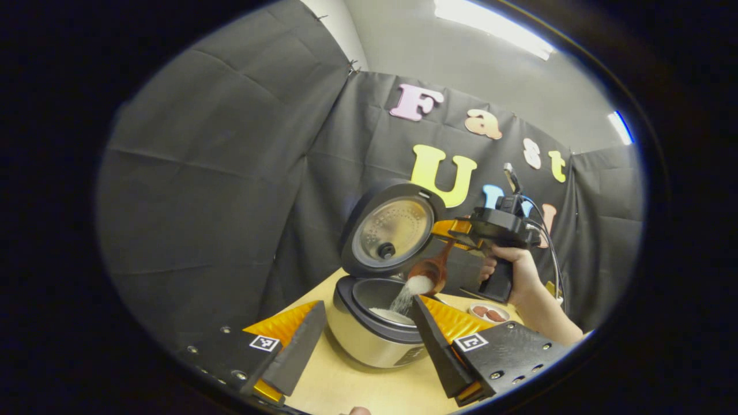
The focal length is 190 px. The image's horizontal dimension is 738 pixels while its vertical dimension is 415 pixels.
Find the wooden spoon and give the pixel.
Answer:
(430, 267)

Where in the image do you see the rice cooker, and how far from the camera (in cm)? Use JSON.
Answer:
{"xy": [375, 328], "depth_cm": 21.2}

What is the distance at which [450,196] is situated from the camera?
855 millimetres

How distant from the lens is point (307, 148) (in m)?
0.83

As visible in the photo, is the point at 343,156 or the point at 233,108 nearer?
the point at 233,108

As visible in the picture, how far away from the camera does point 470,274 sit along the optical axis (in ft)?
2.69

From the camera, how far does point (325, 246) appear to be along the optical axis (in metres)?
0.84

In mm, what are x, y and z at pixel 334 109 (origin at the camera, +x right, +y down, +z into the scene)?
(-202, -646, 891)

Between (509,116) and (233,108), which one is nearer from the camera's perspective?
(233,108)

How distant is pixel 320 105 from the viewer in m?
0.82

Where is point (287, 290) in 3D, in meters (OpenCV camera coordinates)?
(-0.435, 0.486, 0.810)

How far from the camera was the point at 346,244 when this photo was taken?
344 millimetres

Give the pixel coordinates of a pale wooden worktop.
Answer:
(357, 386)

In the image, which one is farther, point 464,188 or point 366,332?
point 464,188

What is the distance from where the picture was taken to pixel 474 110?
0.90 meters

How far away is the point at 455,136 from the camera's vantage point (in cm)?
89.0

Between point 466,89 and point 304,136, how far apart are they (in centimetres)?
149.0

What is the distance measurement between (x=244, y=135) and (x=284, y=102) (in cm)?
26.5

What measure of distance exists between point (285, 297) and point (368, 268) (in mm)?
717

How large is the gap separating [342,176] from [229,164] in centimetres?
52.2
